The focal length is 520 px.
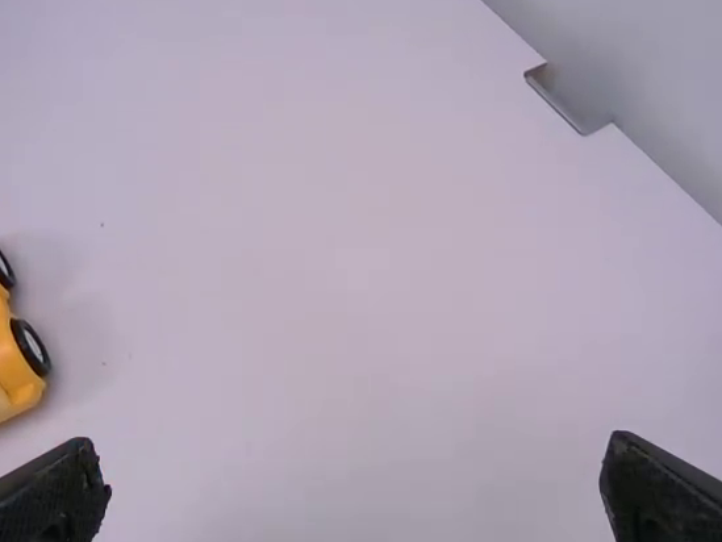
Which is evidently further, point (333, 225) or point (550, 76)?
point (550, 76)

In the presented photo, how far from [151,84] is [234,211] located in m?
0.106

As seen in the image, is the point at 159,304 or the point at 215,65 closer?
the point at 159,304

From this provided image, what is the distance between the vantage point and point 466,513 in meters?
0.223

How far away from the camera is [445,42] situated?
373mm

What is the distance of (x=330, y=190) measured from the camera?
295mm

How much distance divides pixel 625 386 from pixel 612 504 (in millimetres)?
196

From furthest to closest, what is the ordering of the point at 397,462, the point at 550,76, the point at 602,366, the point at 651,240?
the point at 550,76 → the point at 651,240 → the point at 602,366 → the point at 397,462

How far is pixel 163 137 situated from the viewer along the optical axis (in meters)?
0.294

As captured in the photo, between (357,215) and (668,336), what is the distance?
184mm

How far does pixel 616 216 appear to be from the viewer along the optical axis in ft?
1.050

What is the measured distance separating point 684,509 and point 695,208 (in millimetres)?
321

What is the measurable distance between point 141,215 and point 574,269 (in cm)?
24.0

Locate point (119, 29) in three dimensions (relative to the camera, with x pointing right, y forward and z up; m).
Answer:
(-0.157, 0.329, 0.156)

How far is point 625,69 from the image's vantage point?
0.360m

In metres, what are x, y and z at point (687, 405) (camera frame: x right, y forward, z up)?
(0.167, 0.265, -0.069)

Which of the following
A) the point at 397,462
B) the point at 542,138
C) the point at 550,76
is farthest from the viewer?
the point at 550,76

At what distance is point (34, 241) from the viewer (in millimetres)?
252

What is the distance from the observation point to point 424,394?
0.246 meters

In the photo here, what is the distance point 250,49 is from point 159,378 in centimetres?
22.4

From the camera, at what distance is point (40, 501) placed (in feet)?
0.249

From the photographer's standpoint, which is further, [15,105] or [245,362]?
[15,105]

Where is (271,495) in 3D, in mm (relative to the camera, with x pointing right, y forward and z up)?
(-38, 215, -95)
